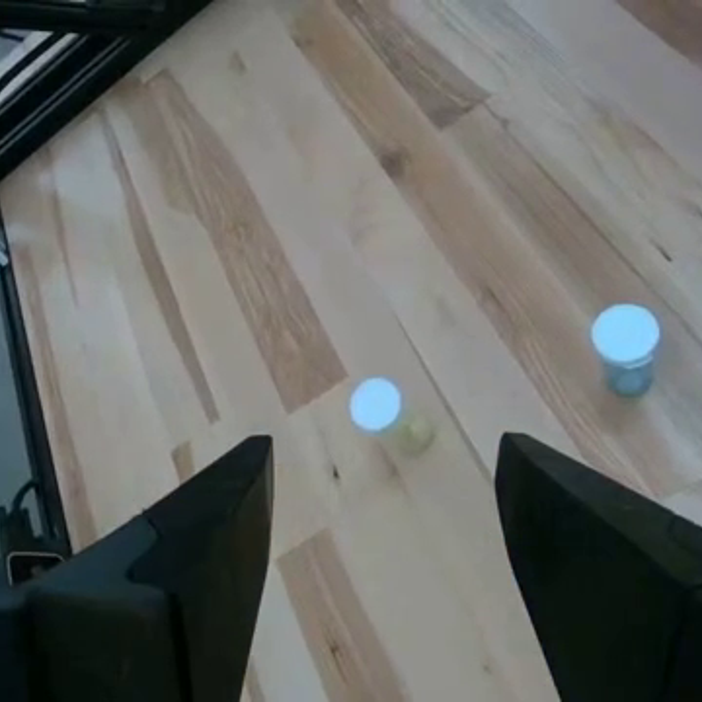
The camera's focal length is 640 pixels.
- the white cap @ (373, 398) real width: 26 mm
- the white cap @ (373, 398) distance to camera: 311 mm
